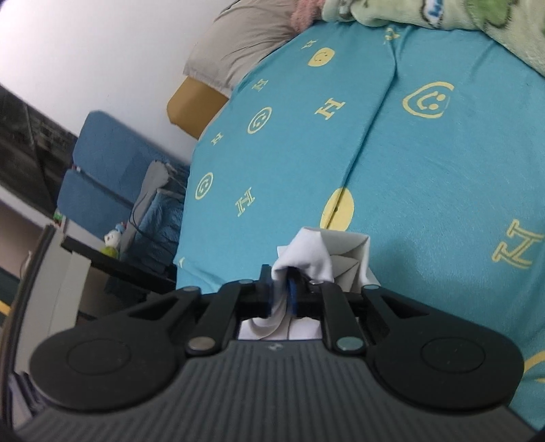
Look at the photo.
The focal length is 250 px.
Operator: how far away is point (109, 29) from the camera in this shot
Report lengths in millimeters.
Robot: 699
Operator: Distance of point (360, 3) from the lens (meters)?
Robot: 0.351
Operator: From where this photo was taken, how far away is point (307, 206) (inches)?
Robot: 11.3
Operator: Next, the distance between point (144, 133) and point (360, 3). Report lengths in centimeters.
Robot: 110.0
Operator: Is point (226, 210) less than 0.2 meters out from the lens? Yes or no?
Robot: No.
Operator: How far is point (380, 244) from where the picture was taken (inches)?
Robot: 8.0
